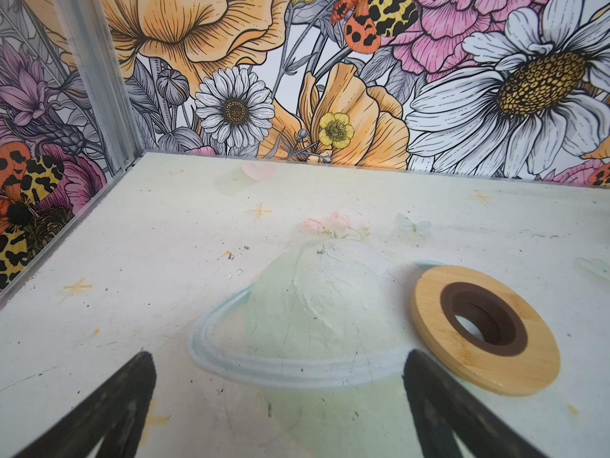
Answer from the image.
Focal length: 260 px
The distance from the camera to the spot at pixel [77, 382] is 6.6 inches.
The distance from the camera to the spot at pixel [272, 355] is 8.0 inches.
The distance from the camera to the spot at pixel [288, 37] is 13.8 inches.
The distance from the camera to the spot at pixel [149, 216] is 11.5 inches.
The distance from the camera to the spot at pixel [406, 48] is 14.4 inches.
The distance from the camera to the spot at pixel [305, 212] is 13.2 inches.
